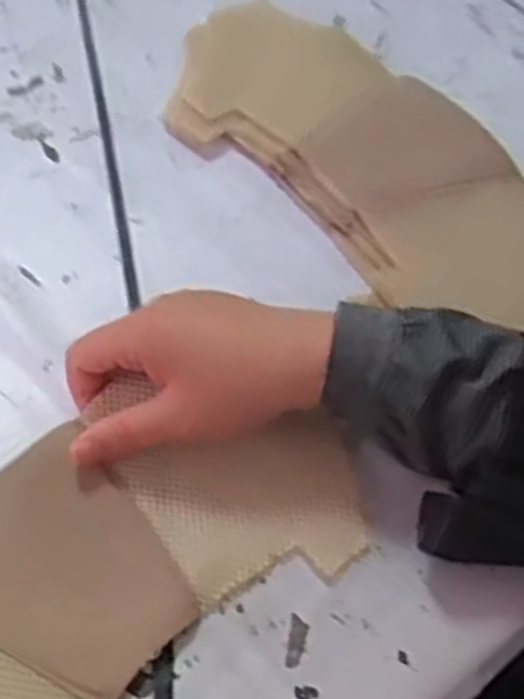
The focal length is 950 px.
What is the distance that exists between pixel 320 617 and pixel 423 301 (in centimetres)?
20.3

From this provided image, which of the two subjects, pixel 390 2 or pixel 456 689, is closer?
pixel 456 689

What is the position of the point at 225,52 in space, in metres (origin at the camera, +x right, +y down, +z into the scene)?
(-0.025, -0.199, 0.639)

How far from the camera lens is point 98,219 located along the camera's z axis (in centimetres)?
57.2

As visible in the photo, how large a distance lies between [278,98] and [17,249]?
0.659 ft

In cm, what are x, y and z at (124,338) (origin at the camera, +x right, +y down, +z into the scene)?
(-6.6, -0.5, 45.2)

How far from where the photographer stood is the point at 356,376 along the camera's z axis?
1.436 ft

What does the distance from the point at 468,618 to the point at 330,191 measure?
0.898 feet

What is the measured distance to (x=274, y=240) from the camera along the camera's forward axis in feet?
1.899

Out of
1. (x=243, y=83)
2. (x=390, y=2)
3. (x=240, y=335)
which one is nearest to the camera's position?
(x=240, y=335)

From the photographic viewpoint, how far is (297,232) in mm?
586

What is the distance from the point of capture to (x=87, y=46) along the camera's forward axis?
672 mm

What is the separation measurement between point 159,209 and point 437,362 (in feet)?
0.748

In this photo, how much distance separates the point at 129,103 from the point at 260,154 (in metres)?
0.102

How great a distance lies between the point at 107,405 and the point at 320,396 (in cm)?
10.7

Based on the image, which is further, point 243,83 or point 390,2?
point 390,2

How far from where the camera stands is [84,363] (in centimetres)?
46.0

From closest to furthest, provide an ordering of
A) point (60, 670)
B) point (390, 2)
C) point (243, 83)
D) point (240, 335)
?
point (60, 670)
point (240, 335)
point (243, 83)
point (390, 2)

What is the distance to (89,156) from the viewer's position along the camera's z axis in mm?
609

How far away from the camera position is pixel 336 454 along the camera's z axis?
18.69 inches

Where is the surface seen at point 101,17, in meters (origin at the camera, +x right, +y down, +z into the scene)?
(-0.119, -0.246, 0.702)

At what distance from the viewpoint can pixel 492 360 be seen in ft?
1.433
